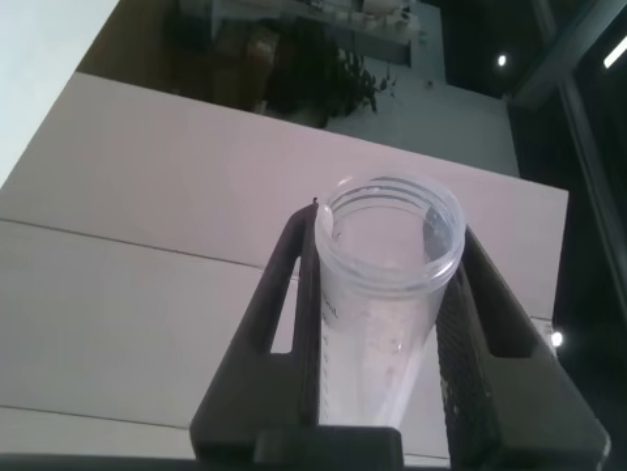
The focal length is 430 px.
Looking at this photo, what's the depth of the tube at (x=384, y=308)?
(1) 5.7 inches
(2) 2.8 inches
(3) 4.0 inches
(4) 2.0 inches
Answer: 3
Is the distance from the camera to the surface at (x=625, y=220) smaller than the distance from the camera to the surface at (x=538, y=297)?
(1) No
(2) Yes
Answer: 1
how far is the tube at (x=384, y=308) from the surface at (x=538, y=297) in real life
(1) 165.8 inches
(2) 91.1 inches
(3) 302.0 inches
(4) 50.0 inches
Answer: 4
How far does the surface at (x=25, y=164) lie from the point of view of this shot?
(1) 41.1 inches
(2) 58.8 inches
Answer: 1
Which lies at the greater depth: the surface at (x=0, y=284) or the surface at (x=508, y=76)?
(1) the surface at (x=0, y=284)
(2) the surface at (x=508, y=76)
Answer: 2
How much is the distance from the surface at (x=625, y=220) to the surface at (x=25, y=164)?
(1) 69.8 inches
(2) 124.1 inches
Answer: 2
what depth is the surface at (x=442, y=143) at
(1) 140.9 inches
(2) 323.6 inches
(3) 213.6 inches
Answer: 1
